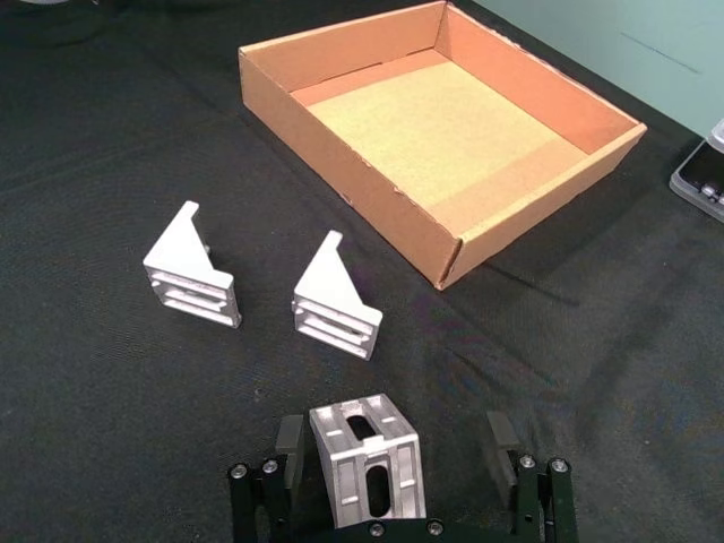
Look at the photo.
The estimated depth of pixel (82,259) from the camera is 22 cm.
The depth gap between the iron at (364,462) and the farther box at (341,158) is 11 cm.
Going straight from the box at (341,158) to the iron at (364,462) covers 17 cm.
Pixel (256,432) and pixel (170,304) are 7 cm apart.
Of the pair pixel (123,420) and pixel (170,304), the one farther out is pixel (170,304).
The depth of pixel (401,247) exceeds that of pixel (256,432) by 7 cm.
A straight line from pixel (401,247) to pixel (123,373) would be 15 cm long.
